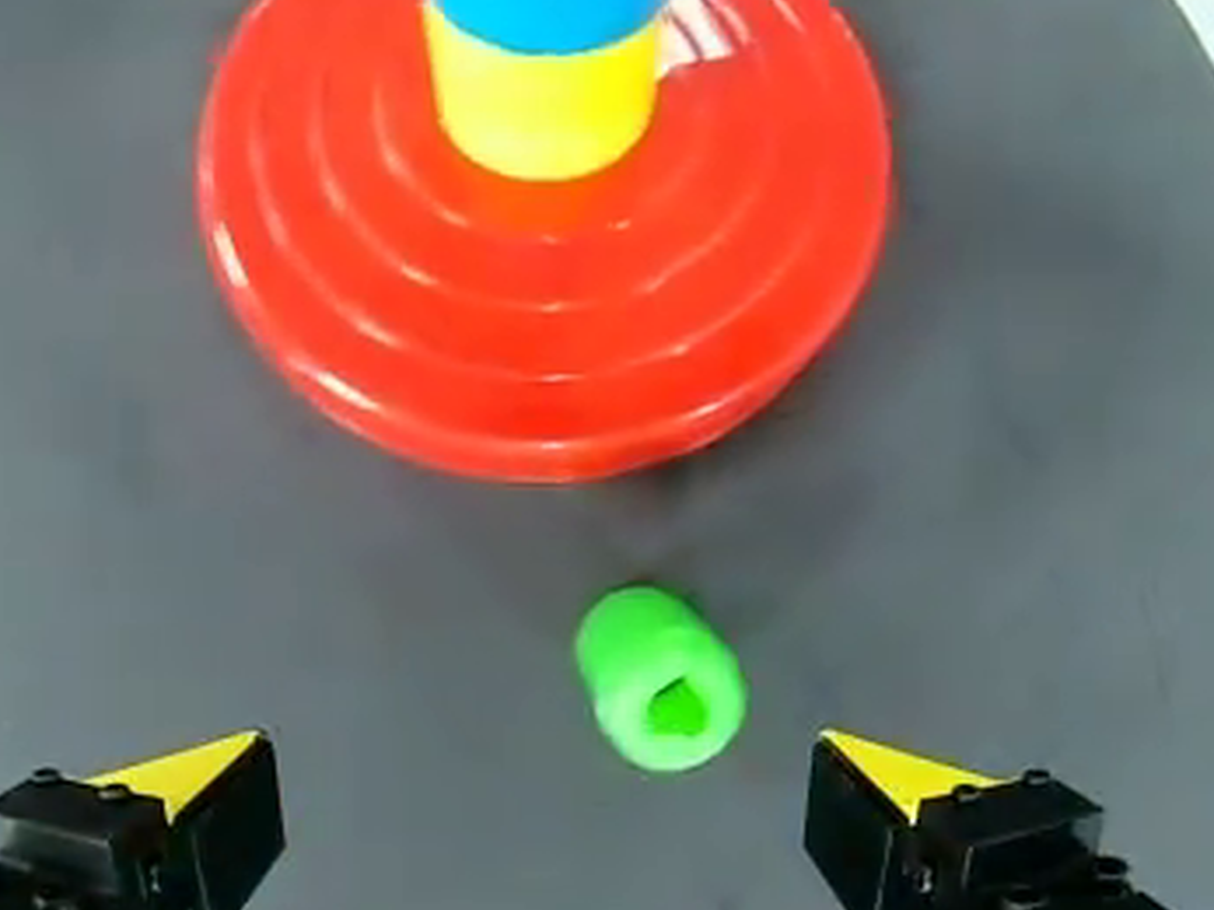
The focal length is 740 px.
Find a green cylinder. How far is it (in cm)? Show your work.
Position in the image: (662, 673)
Edge pixels: (592, 701), (734, 651)
Span in the image = √((734 - 592)² + (701 - 651)²) = 151 px
Actual span ≈ 2.5 cm
Depth = focal length × actual span / span in the image = 740 × 2.5 / 151 = 12.3 cm
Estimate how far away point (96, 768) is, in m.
0.16
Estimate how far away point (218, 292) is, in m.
0.17
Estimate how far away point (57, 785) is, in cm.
6.8
